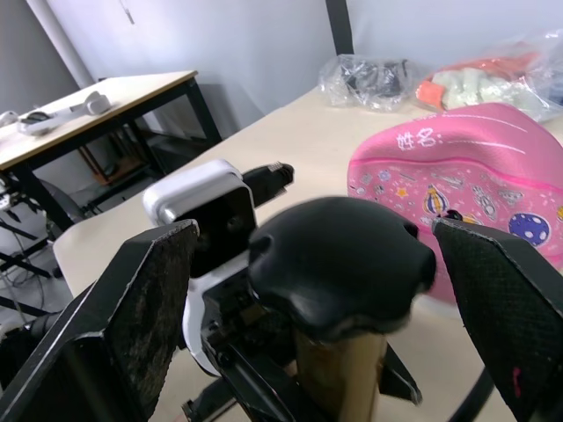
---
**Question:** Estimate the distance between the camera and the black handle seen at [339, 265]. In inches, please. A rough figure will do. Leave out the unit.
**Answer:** 3

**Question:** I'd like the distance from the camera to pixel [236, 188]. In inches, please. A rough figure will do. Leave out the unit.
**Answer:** 7

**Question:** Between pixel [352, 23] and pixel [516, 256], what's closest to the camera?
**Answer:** pixel [516, 256]

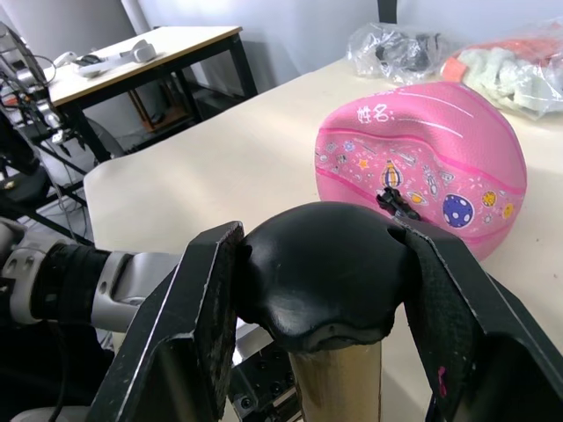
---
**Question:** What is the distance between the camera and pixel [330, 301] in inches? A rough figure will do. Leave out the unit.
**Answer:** 3

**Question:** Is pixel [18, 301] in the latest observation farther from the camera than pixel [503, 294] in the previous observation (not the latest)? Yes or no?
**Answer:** Yes.

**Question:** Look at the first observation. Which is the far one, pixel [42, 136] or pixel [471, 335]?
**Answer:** pixel [42, 136]

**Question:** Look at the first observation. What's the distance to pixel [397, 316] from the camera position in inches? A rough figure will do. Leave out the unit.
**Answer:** 3

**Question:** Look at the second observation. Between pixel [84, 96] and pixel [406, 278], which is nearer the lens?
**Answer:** pixel [406, 278]

